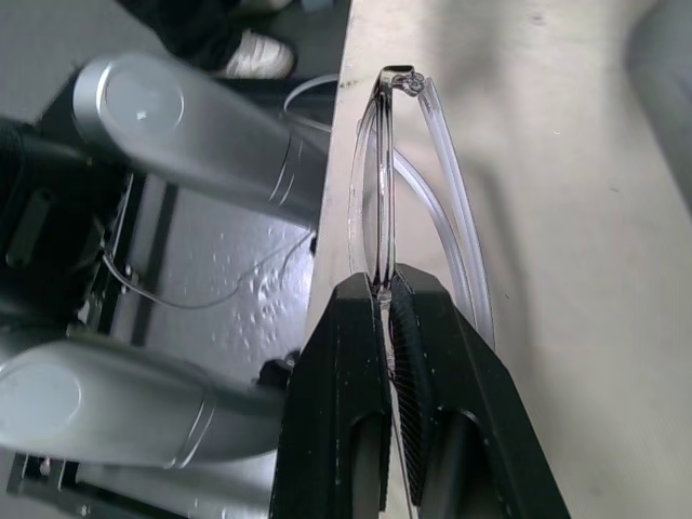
Is the spot at pixel (600, 444) nearer the camera than the spot at pixel (212, 149), or is it the reverse?
The spot at pixel (600, 444)
When you look at this picture and think about how far things are from the camera, which would you say is nearer, the spot at pixel (22, 386) or the spot at pixel (501, 256)?
The spot at pixel (501, 256)
How far away does the spot at pixel (461, 45) sit from the point where this was shot? A rough figure will do.
140 millimetres
i need the depth for the spot at pixel (306, 161)
A rough figure will do.
439 millimetres
Please give distance of the spot at pixel (600, 444) from the spot at pixel (306, 161). A rough figure will do.
375 millimetres
Need depth of the spot at pixel (170, 87) from the camera. A rough figure will do.
332 millimetres
Compute the norm of the vector from the spot at pixel (170, 87) to the spot at pixel (212, 149). A rough figure will do.
57 millimetres
